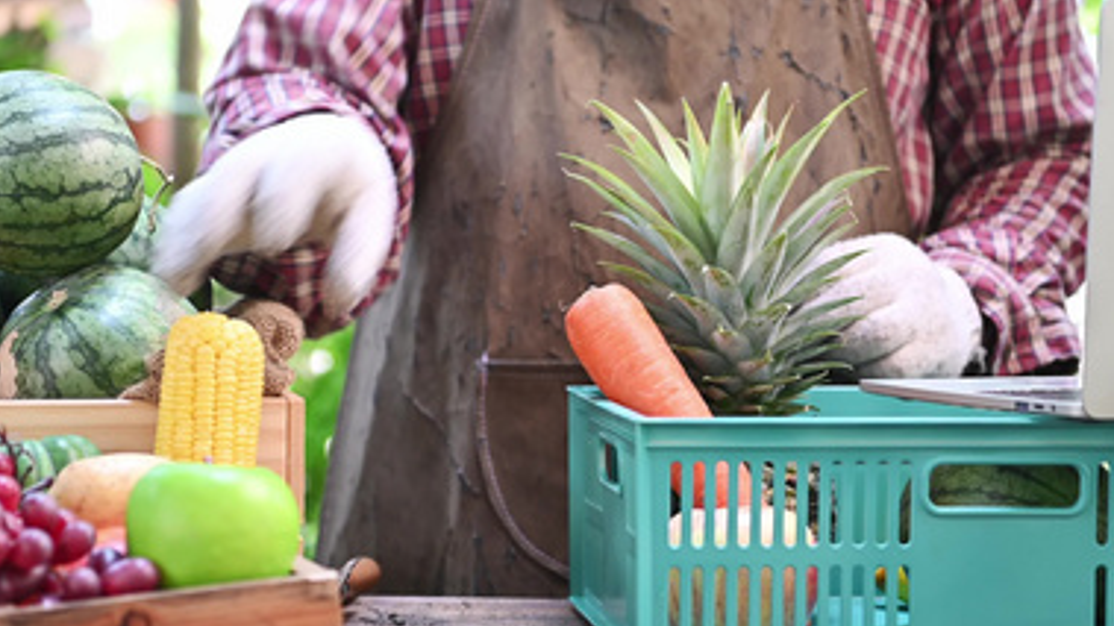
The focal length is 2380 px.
Confirm or deny: the white glove @ <289, 207> is wider than 0.2 meters. Answer: No.
Is the pineapple @ <730, 251>'s width under 0.3 meters? Answer: Yes.
the depth at the wooden crate @ <113, 427> (meters)? Leave out the unit. Answer: 1.31
What does the green apple @ <213, 524> measure lengthwise (meters)? Leave out the unit. Answer: 0.08
Not the length, the width: how wide is the carrot @ <642, 371> (meters)? Leave out the unit. Answer: 0.04
Does the green apple @ <213, 524> or the striped watermelon @ <24, 174> sit farther from the camera? Answer: striped watermelon
